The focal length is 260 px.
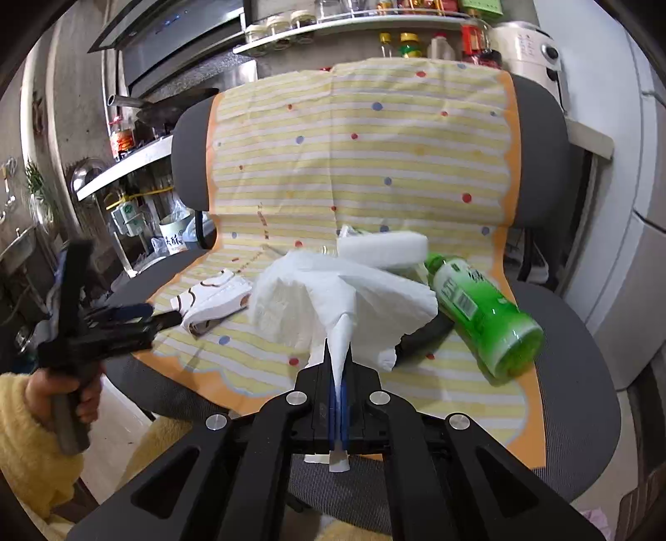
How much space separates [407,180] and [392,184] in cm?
2.4

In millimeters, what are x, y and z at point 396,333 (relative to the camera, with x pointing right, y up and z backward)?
(37, -30, -149)

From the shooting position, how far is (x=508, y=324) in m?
0.19

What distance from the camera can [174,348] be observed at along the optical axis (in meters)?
0.28

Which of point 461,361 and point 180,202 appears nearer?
point 461,361

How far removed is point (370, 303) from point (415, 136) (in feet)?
1.00

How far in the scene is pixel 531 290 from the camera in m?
0.32

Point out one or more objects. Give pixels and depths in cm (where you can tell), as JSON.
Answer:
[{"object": "crumpled white tissue", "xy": [341, 295], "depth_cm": 11.7}, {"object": "green plastic bottle", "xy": [483, 308], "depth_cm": 22.6}, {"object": "grey office chair", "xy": [574, 316]}, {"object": "white sponge block", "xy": [383, 246], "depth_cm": 28.3}]

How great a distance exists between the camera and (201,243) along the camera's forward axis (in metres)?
0.58

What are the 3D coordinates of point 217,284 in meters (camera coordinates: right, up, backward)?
(-0.184, 0.000, -0.369)

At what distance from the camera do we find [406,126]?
12.40 inches

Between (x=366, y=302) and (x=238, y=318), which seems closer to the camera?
(x=366, y=302)

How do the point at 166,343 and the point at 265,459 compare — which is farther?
the point at 166,343

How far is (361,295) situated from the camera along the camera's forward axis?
0.432ft

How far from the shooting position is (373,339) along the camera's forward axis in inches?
5.85

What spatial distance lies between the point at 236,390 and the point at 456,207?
0.38 m

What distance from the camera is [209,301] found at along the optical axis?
32.6cm

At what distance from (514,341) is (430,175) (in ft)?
0.86
